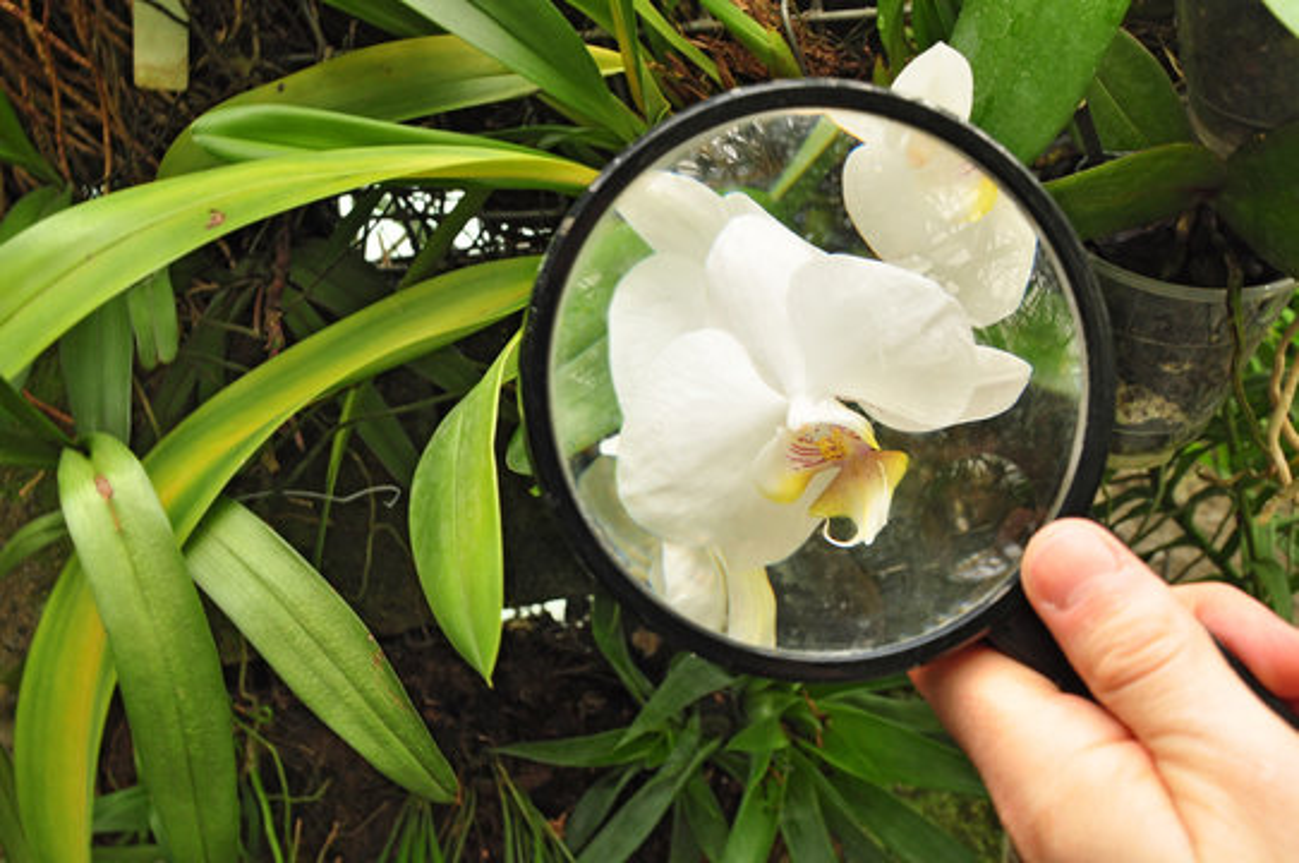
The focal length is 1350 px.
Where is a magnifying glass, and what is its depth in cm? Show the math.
Pixel: (818, 384)
Edge pixels: (698, 106), (933, 653)
Size in pixels = sqrt((933 - 698)^2 + (653 - 106)^2) = 595 px
True size: about 10.7 cm
Depth = focal length * true size / size in pixels = 1350 * 10.7 / 595 = 24.3 cm
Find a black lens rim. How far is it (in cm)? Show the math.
Pixel: (569, 257)
Edge pixels: (636, 612), (971, 128)
Size in pixels = sqrt((971 - 636)^2 + (612 - 128)^2) = 589 px
True size: about 10.2 cm
Depth = focal length * true size / size in pixels = 1350 * 10.2 / 589 = 23.4 cm
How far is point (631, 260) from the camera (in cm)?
24.3
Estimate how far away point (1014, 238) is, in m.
0.24
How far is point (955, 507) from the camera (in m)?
0.26
